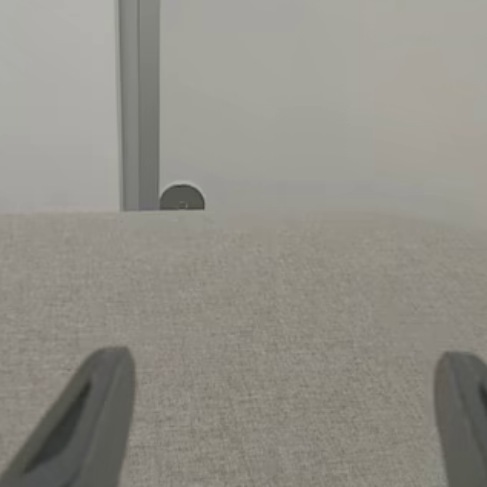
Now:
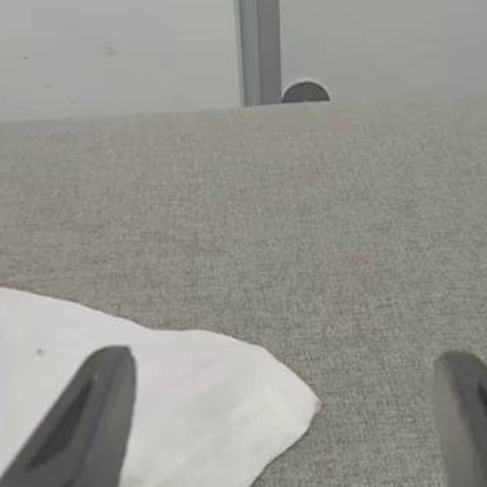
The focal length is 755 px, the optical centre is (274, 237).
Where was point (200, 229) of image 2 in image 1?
[80, 329]
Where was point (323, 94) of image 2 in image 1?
[198, 198]
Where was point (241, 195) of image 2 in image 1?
[120, 298]
